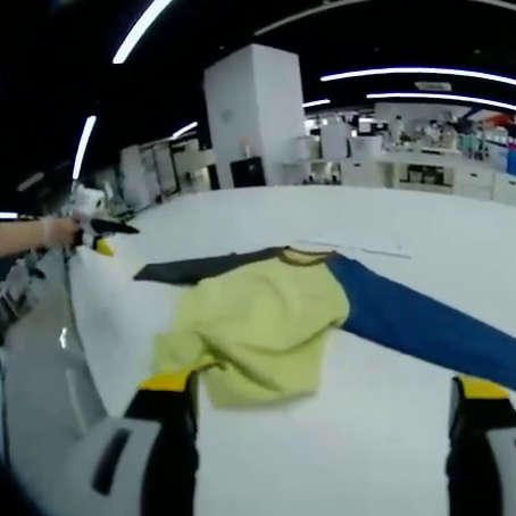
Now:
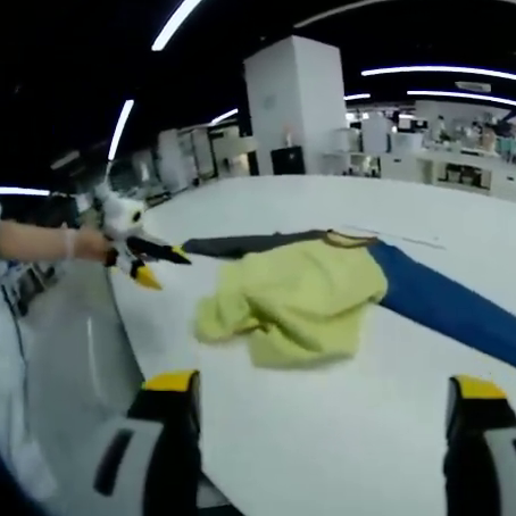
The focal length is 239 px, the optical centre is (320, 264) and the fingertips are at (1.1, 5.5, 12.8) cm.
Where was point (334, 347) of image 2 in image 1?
[293, 385]
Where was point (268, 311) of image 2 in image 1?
[222, 350]
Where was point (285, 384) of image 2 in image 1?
[247, 424]
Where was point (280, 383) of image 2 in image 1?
[241, 423]
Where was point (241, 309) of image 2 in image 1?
[195, 347]
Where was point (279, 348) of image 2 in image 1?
[236, 388]
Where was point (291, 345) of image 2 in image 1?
[249, 384]
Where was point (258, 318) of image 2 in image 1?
[214, 356]
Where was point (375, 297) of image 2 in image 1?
[336, 321]
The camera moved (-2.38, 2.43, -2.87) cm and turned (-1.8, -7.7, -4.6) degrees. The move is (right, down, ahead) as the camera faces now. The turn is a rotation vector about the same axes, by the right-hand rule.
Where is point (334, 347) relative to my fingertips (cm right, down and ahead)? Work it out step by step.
Same point in image 1: (293, 385)
Lens distortion: too large to triangulate
Depth by eye ≈ 29.0 cm
Right of the camera ≈ 1.8 cm
Down from the camera ≈ 10.5 cm
From the fingertips = (right, down, depth) - fingertips = (1.8, 10.5, 29.0) - (1.1, 5.5, 12.8) = (0.7, 5.0, 16.2) cm
Would closing now pinch that exact spot? no
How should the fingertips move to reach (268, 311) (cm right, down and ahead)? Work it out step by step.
Same point in image 1: (222, 350)
Lens distortion: too large to triangulate
Depth by eye ≈ 31.1 cm
Right of the camera ≈ -6.9 cm
Down from the camera ≈ 6.4 cm
From the fingertips = (right, down, depth) - fingertips = (-6.9, 6.4, 31.1) - (1.1, 5.5, 12.8) = (-8.0, 0.9, 18.3) cm
Would closing now pinch that exact spot? no
